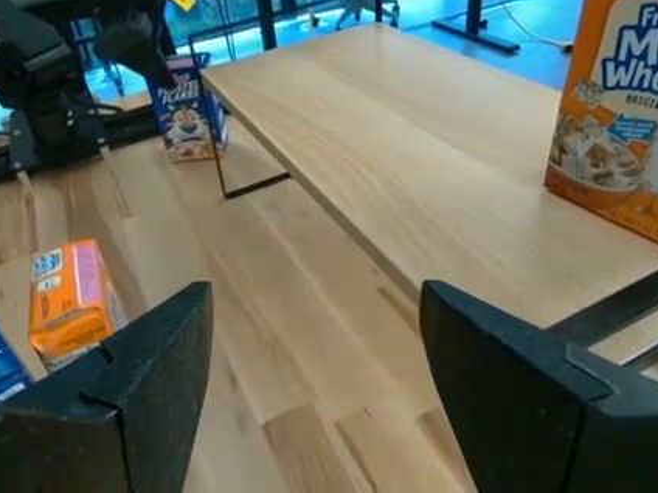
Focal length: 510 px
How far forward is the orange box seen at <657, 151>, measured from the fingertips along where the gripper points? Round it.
10 cm.

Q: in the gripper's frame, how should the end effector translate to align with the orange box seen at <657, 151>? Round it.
15 cm to the right; 1 cm up.

